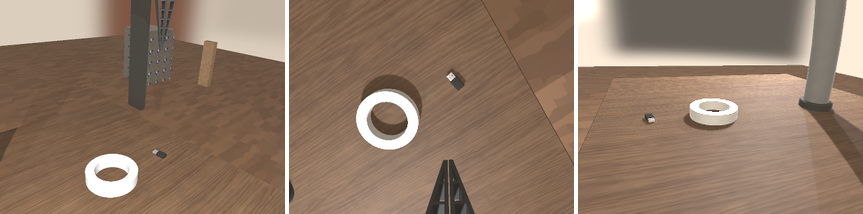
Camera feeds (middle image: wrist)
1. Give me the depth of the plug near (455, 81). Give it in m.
0.394 m
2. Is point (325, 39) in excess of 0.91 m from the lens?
no
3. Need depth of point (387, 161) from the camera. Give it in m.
0.457 m
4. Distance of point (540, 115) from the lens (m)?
0.413 m
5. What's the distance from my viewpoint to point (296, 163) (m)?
0.468 m
